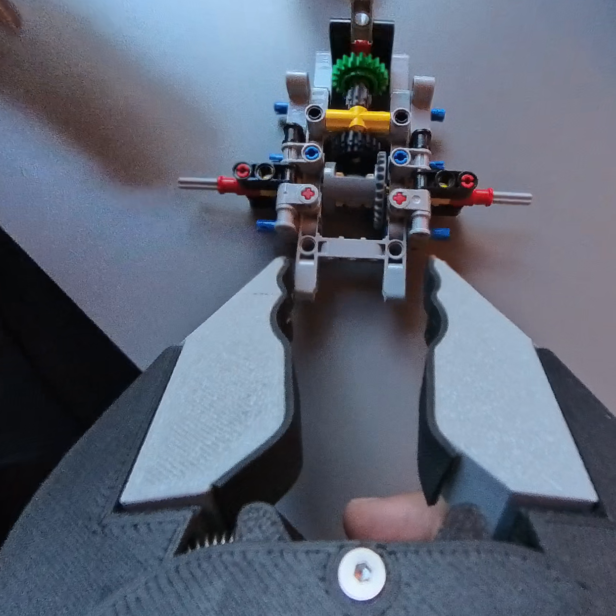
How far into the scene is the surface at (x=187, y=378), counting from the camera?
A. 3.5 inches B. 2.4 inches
A
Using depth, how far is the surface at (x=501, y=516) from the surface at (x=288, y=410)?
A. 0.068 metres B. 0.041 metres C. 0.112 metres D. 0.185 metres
B
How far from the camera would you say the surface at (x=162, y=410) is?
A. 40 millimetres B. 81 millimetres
B
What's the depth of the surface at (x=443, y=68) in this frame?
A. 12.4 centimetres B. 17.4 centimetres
B
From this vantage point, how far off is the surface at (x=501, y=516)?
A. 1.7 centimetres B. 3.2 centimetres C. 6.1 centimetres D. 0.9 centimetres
C
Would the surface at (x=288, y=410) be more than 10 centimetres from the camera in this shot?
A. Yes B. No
B
